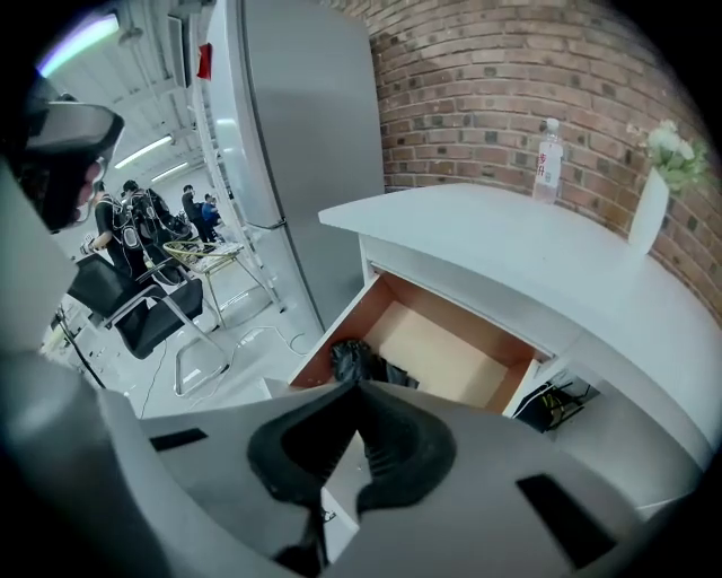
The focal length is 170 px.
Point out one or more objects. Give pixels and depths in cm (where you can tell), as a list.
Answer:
- water bottle (547,157)
- white desk (531,253)
- tall grey cabinet (304,146): 40.5 cm
- wooden drawer (445,340): 29.2 cm
- black folded umbrella (355,362): 26.7 cm

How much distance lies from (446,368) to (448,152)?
699 mm

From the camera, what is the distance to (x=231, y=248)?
1.002m

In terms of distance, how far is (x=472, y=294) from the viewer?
0.539 ft

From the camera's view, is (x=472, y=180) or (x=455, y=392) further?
(x=472, y=180)

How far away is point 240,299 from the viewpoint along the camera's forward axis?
4.239 ft

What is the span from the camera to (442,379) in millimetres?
256

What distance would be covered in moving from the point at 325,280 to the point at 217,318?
1.002m

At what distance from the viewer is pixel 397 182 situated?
2.308 ft

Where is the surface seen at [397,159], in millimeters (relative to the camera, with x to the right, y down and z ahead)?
(169, -587, 635)

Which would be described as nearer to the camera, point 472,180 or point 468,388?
point 468,388

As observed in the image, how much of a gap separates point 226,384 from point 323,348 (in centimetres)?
87.8

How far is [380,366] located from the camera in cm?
28.4

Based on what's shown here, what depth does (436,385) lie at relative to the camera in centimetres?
25.5

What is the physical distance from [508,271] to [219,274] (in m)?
2.440

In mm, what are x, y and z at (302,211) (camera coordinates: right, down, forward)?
(-181, -259, 503)

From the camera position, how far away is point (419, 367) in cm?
28.3

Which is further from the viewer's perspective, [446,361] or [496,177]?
[496,177]
